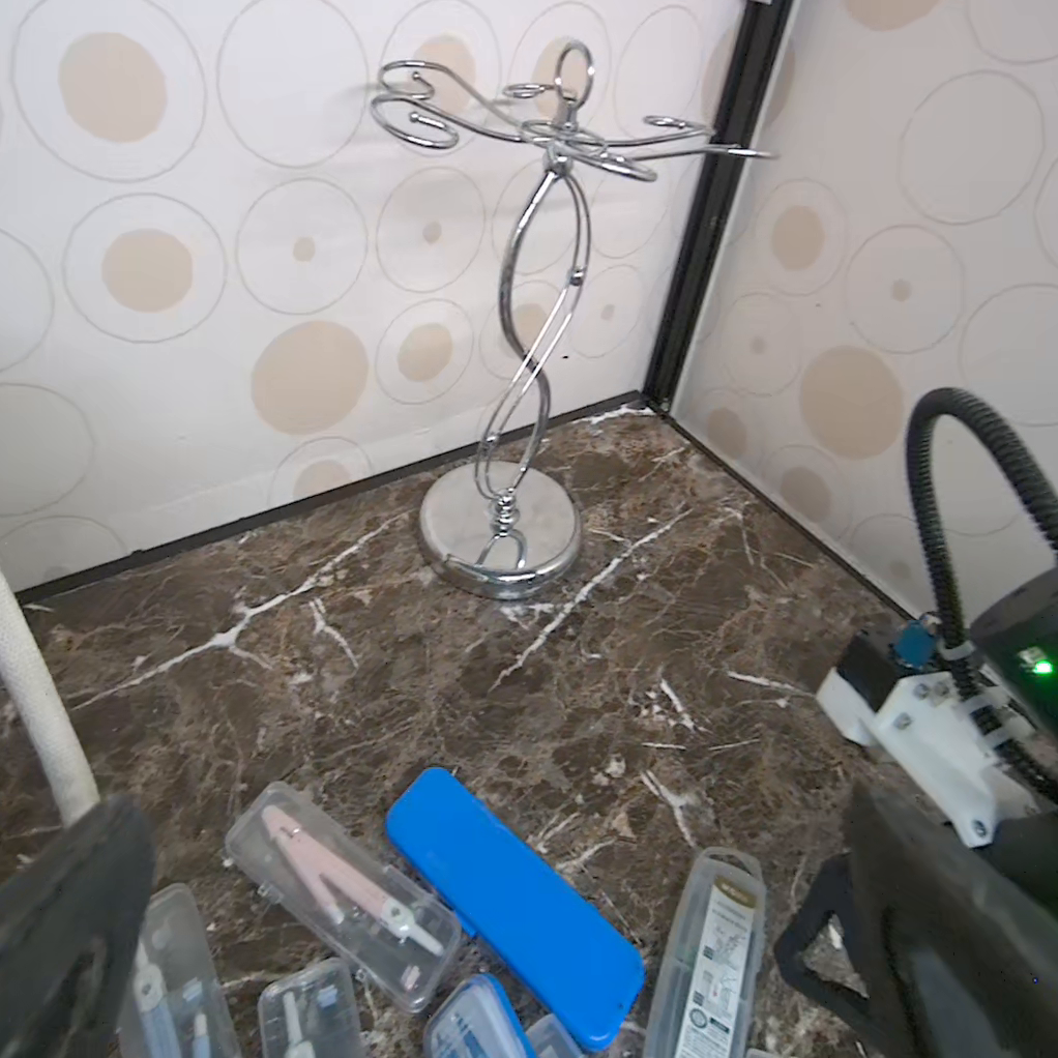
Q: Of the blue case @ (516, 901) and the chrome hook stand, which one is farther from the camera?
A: The chrome hook stand is deeper.
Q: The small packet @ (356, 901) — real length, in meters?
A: About 0.138 m.
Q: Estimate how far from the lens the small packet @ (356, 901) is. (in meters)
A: Estimated at 0.380 m.
